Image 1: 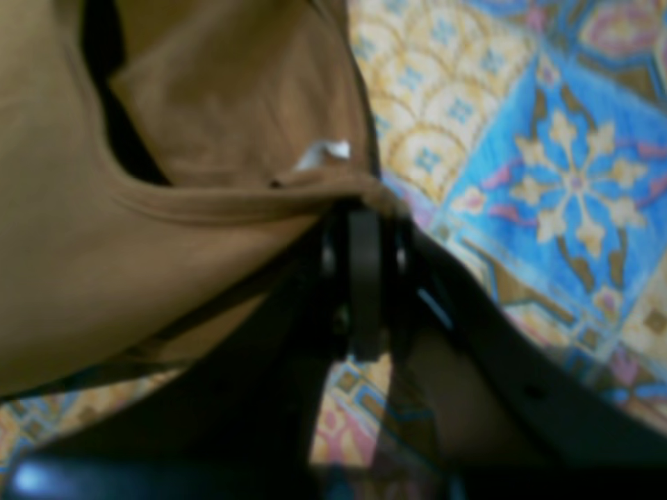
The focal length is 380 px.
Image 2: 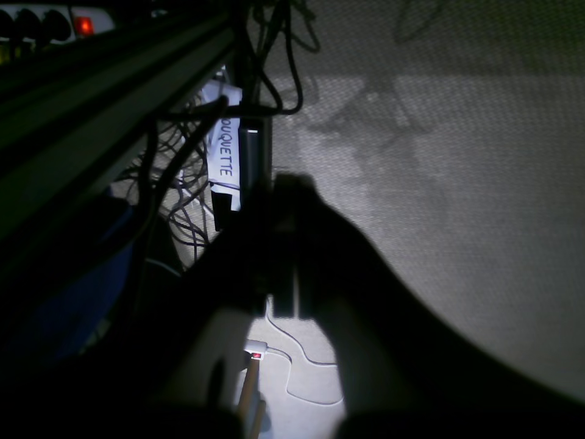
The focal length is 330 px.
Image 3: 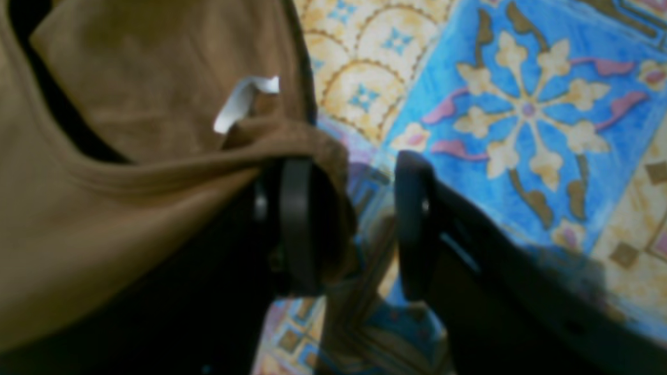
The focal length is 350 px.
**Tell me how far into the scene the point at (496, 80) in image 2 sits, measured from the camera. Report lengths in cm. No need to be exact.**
approx. 36 centimeters

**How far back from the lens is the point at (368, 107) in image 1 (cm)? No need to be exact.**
approx. 17 centimeters

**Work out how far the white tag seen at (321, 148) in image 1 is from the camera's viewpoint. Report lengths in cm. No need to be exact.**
approx. 16 centimeters

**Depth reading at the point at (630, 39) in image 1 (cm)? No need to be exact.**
approx. 16 centimeters

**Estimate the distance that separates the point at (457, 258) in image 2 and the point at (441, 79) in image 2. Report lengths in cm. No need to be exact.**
approx. 27 centimeters

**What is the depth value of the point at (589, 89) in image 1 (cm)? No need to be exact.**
approx. 16 centimeters

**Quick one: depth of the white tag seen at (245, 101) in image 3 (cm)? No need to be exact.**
approx. 14 centimeters

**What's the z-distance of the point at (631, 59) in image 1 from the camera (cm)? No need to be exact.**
approx. 16 centimeters

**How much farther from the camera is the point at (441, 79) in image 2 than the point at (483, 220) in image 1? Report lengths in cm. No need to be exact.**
20 centimeters

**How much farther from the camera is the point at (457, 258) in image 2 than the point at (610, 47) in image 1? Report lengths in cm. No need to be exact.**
34 centimeters

